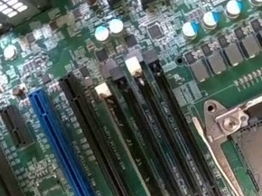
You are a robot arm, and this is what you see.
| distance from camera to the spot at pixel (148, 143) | 20.5 centimeters |
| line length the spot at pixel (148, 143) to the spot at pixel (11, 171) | 8.6 centimeters |
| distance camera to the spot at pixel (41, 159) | 21.4 centimeters |
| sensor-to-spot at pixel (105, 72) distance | 20.8 centimeters |
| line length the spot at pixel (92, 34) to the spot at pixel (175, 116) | 6.9 centimeters |
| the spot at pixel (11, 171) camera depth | 21.3 centimeters |
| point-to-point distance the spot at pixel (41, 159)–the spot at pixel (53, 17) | 8.6 centimeters |
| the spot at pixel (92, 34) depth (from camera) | 21.5 centimeters |
